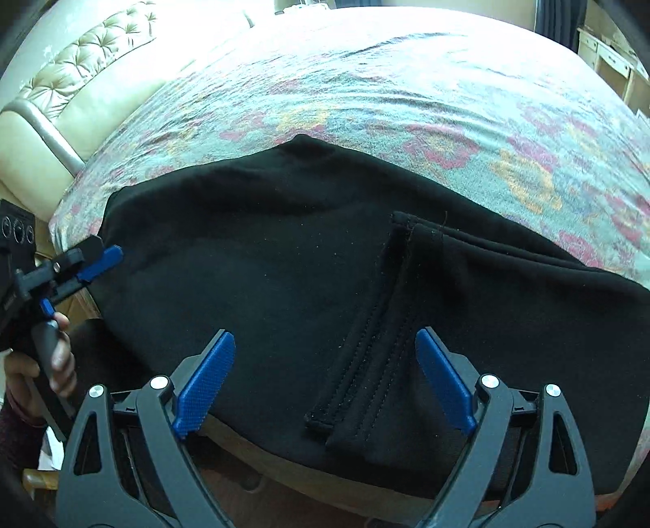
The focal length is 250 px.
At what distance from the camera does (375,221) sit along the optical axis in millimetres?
170

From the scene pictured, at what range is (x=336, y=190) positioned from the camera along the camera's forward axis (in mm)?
187

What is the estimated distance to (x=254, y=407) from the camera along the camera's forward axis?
5.03 inches

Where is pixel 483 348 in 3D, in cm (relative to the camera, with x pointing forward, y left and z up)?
(11.8, -9.1, -5.0)

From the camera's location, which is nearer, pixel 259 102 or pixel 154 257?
pixel 154 257

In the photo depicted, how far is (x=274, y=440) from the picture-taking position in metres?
0.114

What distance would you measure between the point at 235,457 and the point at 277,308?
0.390ft

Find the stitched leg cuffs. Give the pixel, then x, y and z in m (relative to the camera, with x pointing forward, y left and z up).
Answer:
(366, 366), at (0.126, -0.021, -0.056)

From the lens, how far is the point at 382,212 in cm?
17.1

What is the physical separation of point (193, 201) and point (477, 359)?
26.2 centimetres

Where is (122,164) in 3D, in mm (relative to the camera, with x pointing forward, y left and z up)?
(406, 482, 231)

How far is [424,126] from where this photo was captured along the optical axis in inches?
8.81

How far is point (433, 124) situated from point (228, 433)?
0.342 meters

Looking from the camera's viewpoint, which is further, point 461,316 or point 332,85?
point 332,85

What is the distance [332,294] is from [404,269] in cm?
4.9

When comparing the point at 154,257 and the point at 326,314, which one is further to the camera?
the point at 154,257

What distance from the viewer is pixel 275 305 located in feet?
0.544

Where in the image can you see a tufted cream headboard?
[81,61]

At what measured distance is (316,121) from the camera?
0.264 m
